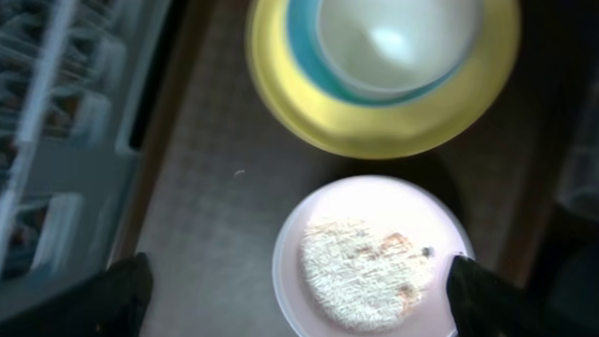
Which is closer to where the photo was taken from, pixel [274, 47] or pixel [354, 89]? Return JSON.
Answer:
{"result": "pixel [354, 89]"}
Tell me if pixel [94, 14] is beyond 420 millimeters from the camera. Return JSON.
Answer:
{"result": false}
From where this photo was taken, how far away is pixel [27, 132]? Give it in mm. Return JSON.
Answer:
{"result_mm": 173}
